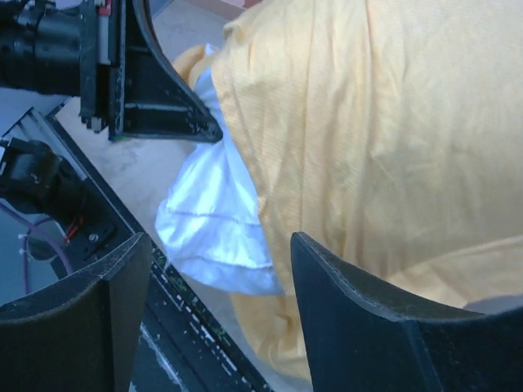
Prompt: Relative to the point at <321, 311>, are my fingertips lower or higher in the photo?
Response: Higher

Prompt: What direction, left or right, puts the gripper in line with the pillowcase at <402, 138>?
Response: Right

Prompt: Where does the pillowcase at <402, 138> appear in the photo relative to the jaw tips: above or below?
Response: Above

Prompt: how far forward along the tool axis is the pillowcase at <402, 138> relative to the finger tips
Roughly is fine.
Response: 8 cm

